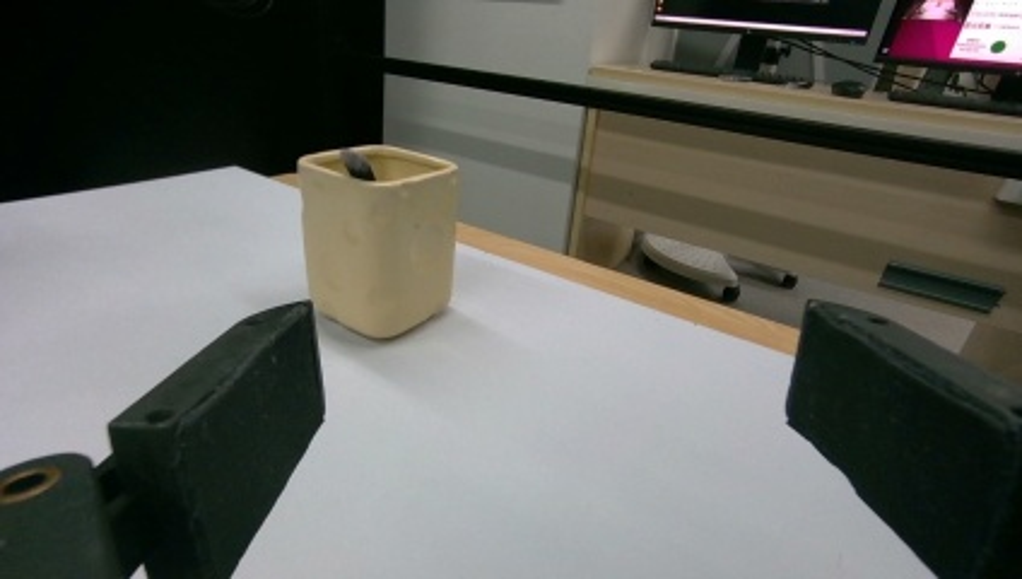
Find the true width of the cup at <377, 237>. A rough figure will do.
About 10 centimetres across.
